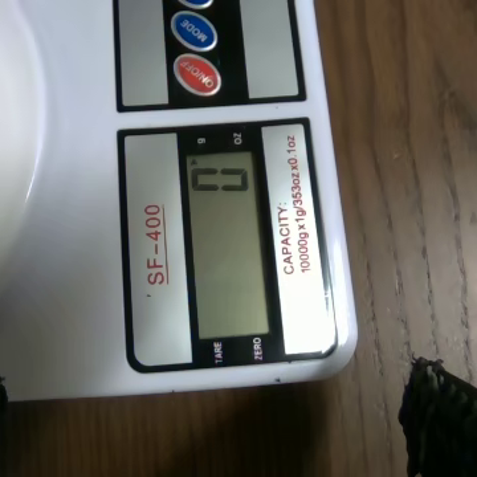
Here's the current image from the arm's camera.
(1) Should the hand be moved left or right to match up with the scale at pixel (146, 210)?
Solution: Left.
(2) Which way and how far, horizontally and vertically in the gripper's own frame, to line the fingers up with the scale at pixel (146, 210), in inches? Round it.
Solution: 1 inch left and 1 inch up.
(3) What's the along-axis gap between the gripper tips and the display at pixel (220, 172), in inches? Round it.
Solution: Roughly 2 inches.
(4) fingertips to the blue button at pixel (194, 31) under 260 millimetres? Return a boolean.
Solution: True
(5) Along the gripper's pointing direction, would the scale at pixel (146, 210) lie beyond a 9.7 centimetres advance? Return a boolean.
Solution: False
